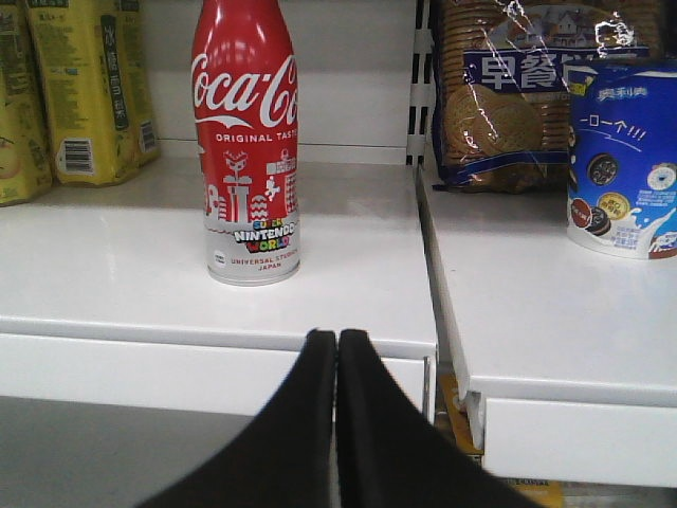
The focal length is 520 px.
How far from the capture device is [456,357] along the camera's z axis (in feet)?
0.752

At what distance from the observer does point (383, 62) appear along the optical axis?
0.510 m

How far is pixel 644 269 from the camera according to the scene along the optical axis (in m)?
0.299

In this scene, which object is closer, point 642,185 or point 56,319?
point 56,319

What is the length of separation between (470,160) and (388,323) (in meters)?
0.224

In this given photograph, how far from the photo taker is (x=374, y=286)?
27.9cm

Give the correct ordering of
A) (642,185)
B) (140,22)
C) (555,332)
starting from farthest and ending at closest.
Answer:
1. (140,22)
2. (642,185)
3. (555,332)

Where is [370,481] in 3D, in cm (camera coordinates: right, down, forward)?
(0.4, 2.9, 6.3)

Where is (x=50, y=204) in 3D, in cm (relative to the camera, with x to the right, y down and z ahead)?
(-22.1, -2.5, 40.5)

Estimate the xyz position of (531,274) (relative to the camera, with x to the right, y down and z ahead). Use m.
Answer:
(0.108, 0.021, 0.291)

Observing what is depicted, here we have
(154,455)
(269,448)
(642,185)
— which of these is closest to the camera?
(269,448)

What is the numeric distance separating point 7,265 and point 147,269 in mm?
80

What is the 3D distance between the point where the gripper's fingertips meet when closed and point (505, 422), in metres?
0.105

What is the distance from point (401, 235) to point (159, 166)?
0.945 feet

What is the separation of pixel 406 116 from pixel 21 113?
337 millimetres

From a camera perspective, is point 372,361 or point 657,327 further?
point 657,327

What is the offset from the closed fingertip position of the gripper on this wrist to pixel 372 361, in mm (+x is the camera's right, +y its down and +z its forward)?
(7, -6, -21)

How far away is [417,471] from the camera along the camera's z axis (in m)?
0.066

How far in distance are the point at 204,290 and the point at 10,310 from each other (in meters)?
0.090

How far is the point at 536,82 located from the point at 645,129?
0.477 ft

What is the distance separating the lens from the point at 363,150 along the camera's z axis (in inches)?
21.48

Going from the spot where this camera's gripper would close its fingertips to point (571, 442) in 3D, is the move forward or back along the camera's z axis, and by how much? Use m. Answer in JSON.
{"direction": "forward", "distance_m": 0.073}

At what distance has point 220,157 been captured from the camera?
25.3cm

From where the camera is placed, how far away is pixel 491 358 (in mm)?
215

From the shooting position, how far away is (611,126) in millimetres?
289

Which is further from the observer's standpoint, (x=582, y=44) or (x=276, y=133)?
(x=582, y=44)

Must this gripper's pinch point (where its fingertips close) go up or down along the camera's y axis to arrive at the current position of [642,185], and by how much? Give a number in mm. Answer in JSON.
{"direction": "up", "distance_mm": 59}
